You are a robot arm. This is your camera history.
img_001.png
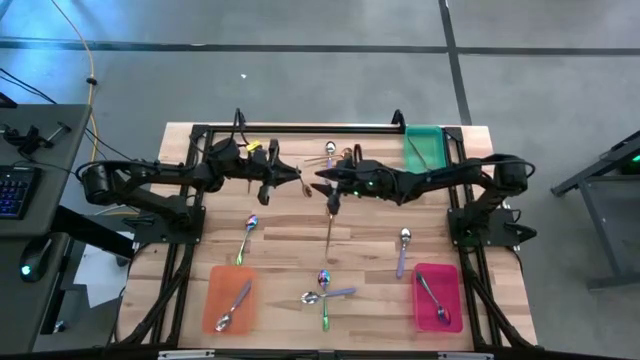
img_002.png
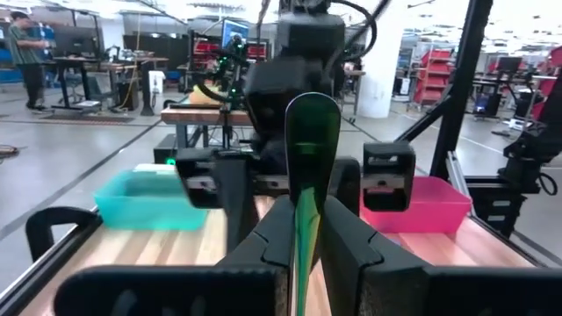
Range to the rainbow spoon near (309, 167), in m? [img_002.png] ~0.09 meters.
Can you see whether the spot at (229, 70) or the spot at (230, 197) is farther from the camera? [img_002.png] The spot at (229, 70).
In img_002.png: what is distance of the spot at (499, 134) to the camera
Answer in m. ~4.50 meters.
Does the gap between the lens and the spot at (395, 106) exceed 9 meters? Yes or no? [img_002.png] No.
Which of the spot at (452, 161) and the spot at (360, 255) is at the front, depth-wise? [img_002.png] The spot at (360, 255).
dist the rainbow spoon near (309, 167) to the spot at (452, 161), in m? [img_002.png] ~0.68 meters.
